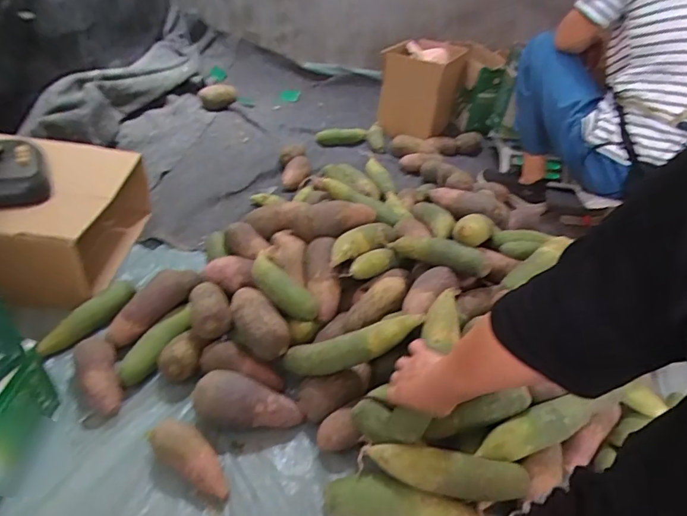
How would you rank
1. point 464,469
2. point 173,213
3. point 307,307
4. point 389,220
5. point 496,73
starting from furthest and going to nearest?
point 496,73
point 173,213
point 389,220
point 307,307
point 464,469

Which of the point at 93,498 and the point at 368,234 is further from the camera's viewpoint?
the point at 368,234

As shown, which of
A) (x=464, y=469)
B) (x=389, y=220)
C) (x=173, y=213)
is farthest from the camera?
(x=173, y=213)

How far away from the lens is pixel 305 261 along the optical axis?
0.897m

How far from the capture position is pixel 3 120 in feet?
4.460

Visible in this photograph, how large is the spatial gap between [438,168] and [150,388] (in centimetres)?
102.7

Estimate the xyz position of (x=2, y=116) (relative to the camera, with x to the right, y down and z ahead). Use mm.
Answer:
(-994, -413, 1348)

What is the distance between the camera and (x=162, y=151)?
147.1 cm

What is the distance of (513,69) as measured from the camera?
155.0cm

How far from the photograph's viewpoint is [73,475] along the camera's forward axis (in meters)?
0.662

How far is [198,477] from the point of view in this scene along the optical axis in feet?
2.094

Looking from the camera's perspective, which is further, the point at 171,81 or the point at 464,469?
the point at 171,81

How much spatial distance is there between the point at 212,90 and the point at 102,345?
4.351 feet

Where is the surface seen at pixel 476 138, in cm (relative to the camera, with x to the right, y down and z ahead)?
(50.7, -45.3, 175.8)

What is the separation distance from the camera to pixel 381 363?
2.543ft

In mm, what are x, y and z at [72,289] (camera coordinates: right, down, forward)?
(-523, 61, 891)

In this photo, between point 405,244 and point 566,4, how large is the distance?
2091 millimetres

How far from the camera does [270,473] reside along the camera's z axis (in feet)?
2.273

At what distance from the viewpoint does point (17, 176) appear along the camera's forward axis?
910 mm

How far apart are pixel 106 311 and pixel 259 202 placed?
51.9 centimetres

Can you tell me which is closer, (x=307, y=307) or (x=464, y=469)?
(x=464, y=469)

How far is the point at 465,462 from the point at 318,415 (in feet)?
0.790

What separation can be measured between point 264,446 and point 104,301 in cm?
40.4
